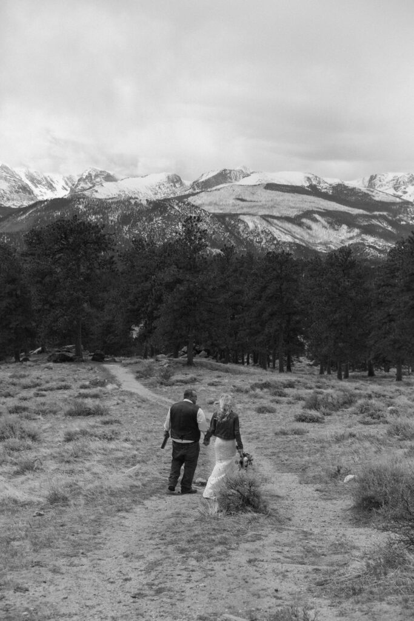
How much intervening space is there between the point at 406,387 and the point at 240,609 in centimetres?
3329

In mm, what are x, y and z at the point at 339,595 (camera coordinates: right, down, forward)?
(1432, 3083, 5570)

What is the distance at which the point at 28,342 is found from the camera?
190 ft

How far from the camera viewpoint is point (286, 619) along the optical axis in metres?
4.83

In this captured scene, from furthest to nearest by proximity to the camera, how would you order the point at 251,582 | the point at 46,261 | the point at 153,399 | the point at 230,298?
the point at 230,298 > the point at 46,261 > the point at 153,399 > the point at 251,582

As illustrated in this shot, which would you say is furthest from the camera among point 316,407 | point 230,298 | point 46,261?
point 230,298

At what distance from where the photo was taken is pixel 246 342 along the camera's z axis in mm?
58438

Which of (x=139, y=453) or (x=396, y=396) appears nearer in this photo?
(x=139, y=453)

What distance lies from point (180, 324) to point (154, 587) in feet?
125

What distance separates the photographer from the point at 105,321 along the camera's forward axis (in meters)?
67.7

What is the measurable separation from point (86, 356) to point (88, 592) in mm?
50125

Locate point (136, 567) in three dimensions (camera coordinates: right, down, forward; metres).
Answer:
(-0.94, 3.44, 6.87)

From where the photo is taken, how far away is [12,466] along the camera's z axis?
12641mm

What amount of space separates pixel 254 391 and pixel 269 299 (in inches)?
900

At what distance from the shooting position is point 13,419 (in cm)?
1853

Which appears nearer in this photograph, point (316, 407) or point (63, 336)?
point (316, 407)

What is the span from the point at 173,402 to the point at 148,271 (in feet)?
89.9

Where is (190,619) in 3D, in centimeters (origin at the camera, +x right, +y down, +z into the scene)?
(-17, 317, 528)

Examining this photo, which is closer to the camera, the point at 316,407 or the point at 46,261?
the point at 316,407

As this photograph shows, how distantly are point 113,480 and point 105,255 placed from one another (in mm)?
39505

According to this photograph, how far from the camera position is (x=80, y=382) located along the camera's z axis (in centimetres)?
3416

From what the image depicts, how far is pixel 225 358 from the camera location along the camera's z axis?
222 feet

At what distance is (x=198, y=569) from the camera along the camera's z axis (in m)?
6.70
